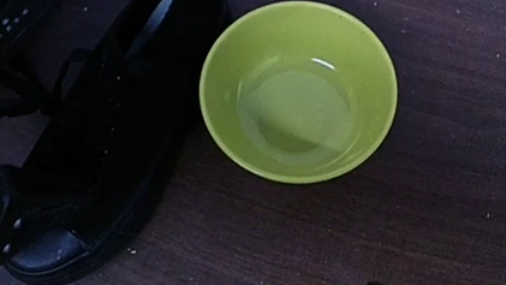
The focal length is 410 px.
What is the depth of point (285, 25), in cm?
25.5
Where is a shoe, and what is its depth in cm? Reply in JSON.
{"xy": [109, 143], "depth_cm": 24.5}
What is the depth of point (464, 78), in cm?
25.2
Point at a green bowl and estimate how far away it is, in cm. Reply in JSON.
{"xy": [299, 81], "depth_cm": 26.5}
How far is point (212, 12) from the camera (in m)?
0.27
